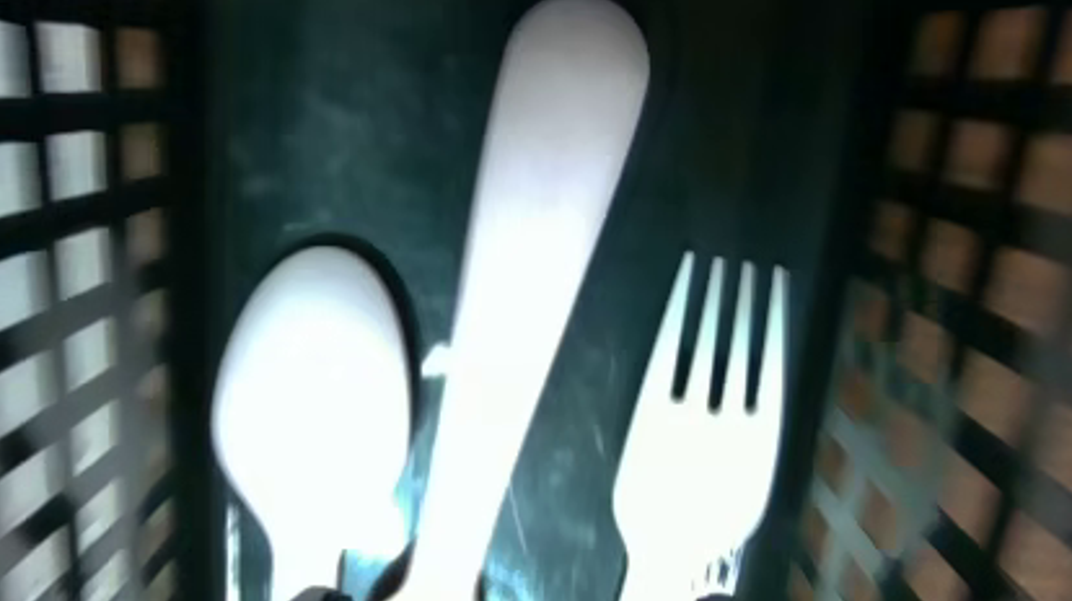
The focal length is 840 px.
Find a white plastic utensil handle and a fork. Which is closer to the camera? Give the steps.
White plastic utensil handle: pixel (570, 84), depth ≈ 12.5 cm
Fork: pixel (697, 457), depth ≈ 14.7 cm
Compare the depths: 12.5 < 14.7
Closer: white plastic utensil handle
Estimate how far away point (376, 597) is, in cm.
15.5
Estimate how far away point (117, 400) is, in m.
0.121
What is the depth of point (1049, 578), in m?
0.088
